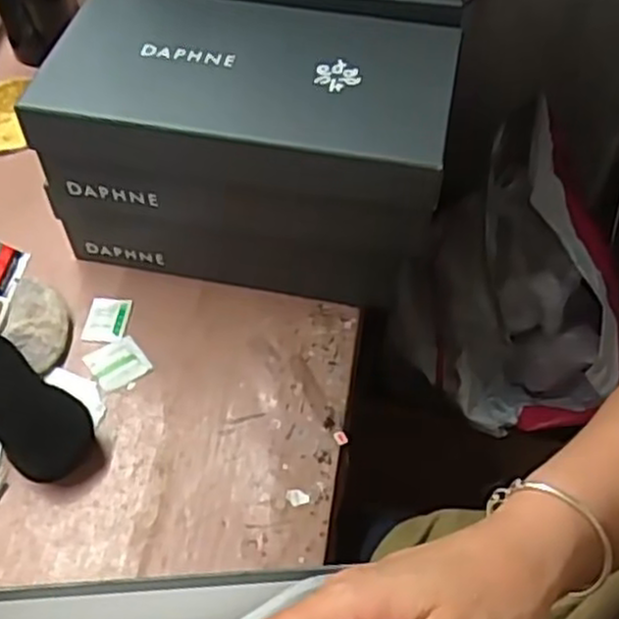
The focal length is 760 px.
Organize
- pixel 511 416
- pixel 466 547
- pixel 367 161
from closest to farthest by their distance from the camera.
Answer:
pixel 466 547 → pixel 367 161 → pixel 511 416

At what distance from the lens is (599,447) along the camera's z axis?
338 millimetres

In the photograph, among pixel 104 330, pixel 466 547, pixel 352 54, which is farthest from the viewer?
pixel 104 330

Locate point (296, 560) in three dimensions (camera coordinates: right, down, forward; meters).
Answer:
(-0.009, 0.177, 0.533)

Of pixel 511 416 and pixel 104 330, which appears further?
pixel 511 416

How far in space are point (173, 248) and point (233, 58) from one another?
17.2 centimetres

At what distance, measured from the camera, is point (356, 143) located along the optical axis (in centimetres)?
49.8

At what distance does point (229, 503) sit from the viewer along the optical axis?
557 mm

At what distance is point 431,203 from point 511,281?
448 millimetres

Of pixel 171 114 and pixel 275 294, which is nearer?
pixel 171 114

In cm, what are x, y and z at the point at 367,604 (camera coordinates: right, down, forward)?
(2.0, 10.4, 26.5)

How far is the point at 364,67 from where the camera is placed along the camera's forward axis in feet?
1.81

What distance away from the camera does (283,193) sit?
0.54 metres

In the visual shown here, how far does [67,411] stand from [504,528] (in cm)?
37.9

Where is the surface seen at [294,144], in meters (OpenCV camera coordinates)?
(-0.010, -0.110, 0.505)

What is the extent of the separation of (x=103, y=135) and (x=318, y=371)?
248 millimetres

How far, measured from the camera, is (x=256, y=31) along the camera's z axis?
1.897 feet

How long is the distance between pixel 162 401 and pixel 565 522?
380mm

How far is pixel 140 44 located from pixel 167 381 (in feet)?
0.86

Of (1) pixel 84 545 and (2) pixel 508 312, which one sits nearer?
(1) pixel 84 545

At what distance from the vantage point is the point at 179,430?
59.6 cm

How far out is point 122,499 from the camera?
1.841 ft

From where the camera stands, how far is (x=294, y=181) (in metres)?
0.53
